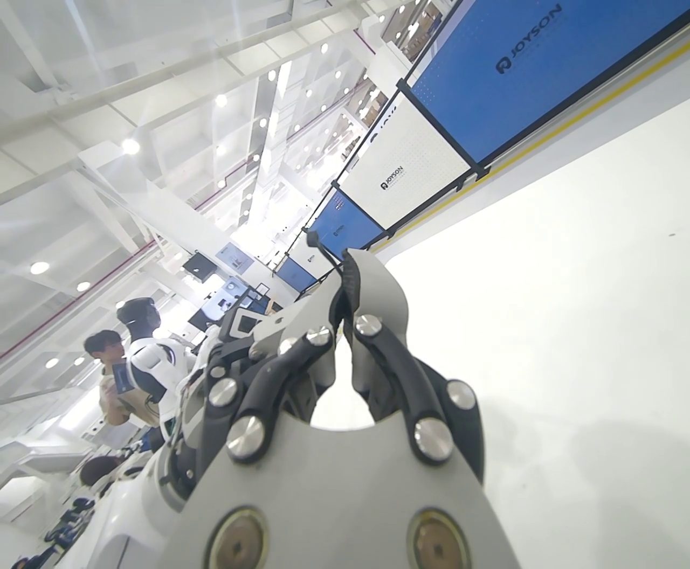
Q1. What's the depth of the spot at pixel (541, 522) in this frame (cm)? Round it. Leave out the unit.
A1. 16

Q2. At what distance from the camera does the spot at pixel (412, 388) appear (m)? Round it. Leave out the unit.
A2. 0.07

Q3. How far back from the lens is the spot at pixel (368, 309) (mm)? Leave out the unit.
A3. 97

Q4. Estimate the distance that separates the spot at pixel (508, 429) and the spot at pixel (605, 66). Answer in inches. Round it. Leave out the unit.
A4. 81

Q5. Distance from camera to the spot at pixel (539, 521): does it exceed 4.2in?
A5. yes

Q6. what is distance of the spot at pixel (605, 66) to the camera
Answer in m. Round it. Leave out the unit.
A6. 1.31

